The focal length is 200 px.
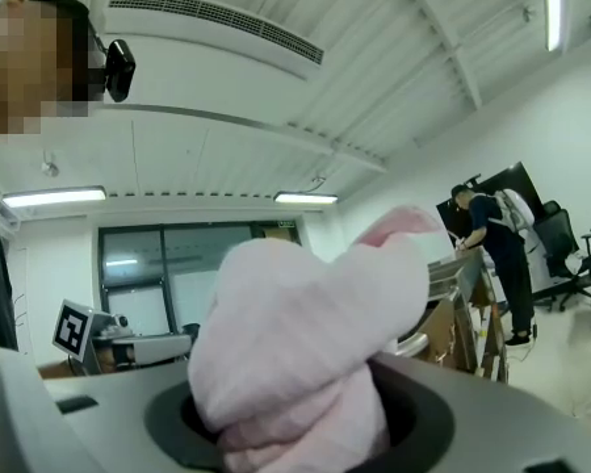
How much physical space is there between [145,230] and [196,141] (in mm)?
1857

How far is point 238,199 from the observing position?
340.4 centimetres

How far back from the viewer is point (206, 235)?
3.371 metres

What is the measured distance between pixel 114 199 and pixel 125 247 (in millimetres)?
786

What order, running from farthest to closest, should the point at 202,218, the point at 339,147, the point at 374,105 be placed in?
1. the point at 202,218
2. the point at 339,147
3. the point at 374,105

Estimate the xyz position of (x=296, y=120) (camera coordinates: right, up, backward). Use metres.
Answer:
(0.005, 1.351, -2.129)

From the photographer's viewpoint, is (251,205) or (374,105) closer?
(374,105)

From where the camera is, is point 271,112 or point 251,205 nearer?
point 271,112

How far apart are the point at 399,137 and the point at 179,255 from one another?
4114mm

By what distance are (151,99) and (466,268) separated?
199.4 cm

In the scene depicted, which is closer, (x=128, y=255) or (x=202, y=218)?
(x=128, y=255)

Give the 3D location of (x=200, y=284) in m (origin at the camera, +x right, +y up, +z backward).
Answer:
(-1.549, -0.769, -2.988)

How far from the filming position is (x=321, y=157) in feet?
9.633

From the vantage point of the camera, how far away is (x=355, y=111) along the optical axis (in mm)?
2167

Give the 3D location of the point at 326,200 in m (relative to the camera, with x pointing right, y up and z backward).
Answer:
(0.522, 0.617, -3.321)

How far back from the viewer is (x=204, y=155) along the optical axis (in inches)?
87.77

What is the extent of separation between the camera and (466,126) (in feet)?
7.411

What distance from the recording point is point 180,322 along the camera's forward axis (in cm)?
259.0

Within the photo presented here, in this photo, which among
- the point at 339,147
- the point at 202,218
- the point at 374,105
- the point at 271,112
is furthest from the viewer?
the point at 202,218

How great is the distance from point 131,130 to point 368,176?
12.386 feet

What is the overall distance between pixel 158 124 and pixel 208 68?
92.6 centimetres

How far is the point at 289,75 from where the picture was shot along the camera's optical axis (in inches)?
50.14

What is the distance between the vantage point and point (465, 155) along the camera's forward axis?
92.52 inches
